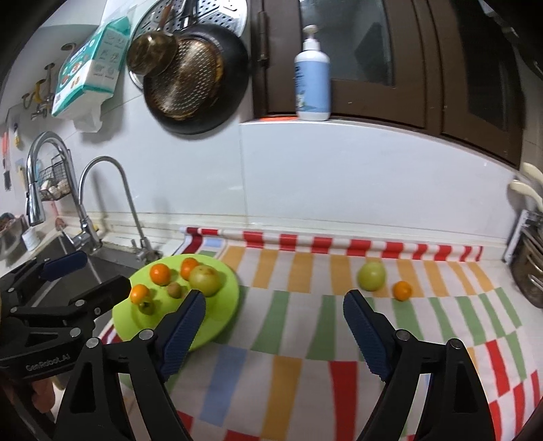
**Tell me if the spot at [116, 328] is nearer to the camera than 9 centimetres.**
no

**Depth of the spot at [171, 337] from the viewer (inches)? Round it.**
3 inches

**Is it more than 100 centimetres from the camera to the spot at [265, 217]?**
no

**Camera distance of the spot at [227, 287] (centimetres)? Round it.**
31 centimetres

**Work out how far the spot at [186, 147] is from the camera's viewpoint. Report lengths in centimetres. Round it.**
37 centimetres

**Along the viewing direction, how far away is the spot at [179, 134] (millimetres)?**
355 millimetres

